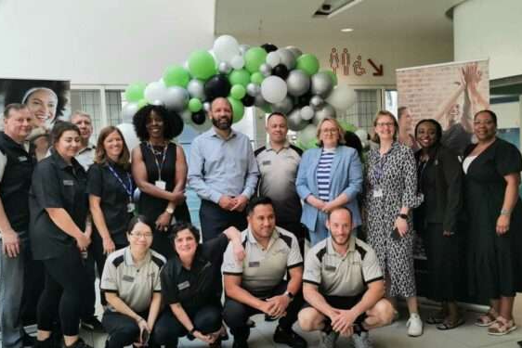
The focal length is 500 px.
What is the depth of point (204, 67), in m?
4.051
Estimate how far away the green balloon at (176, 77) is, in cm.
405.5
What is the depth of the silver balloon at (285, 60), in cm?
414.6
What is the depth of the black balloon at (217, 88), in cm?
405.1
